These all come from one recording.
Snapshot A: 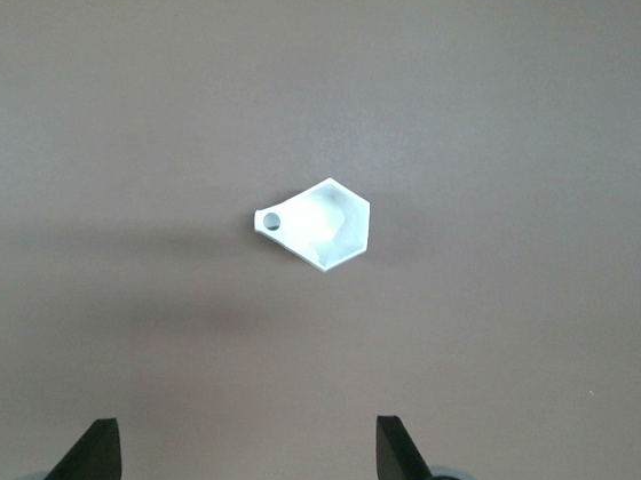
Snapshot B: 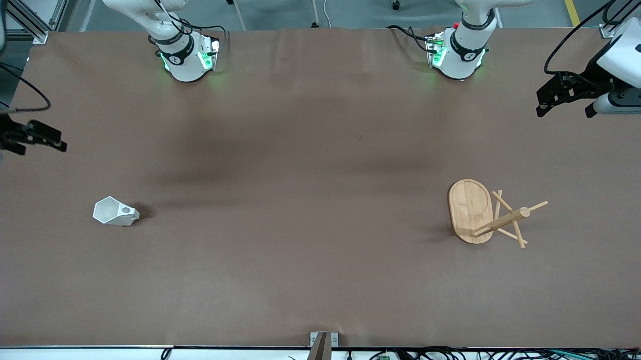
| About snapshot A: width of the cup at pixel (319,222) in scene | 10.2 centimeters. |
